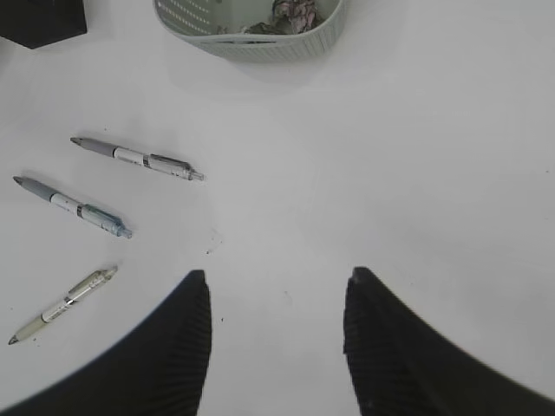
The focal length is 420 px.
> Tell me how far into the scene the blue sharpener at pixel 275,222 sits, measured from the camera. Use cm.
not found
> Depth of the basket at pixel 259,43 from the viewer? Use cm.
32.0 centimetres
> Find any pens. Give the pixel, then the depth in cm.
62,306, 44.3 centimetres
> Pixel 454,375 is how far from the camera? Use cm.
6.9 centimetres
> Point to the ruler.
no ruler in this image
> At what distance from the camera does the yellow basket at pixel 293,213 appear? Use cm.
no yellow basket in this image
